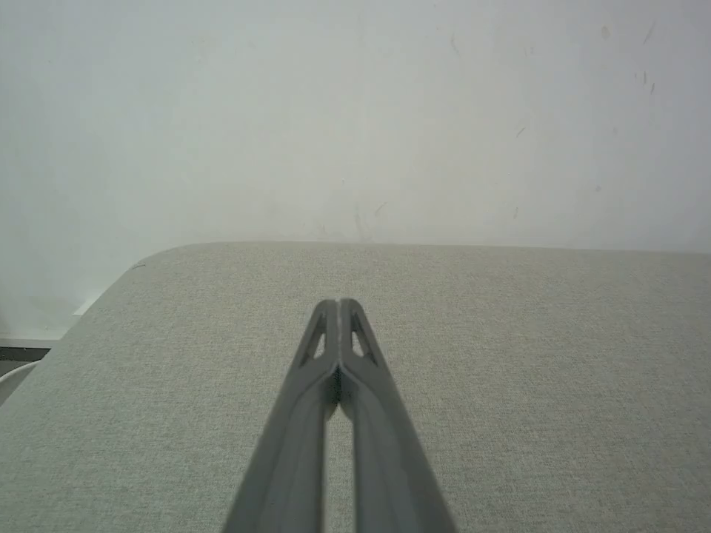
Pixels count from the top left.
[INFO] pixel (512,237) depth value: 26 in.
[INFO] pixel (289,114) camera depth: 21 in.
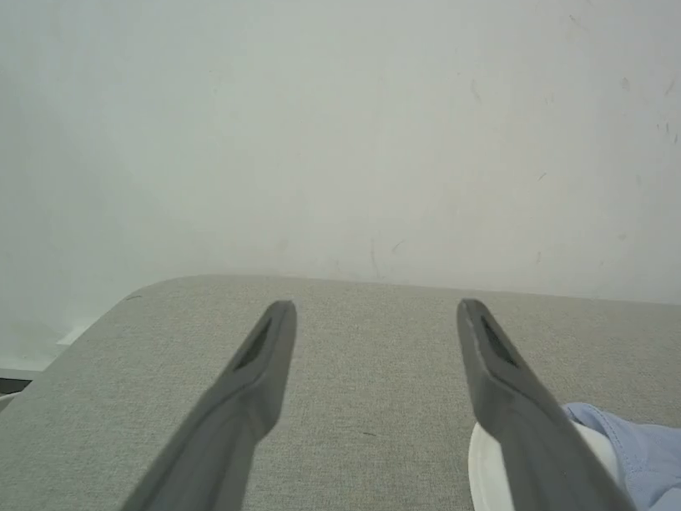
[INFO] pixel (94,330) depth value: 17 in.
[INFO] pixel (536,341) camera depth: 15 in.
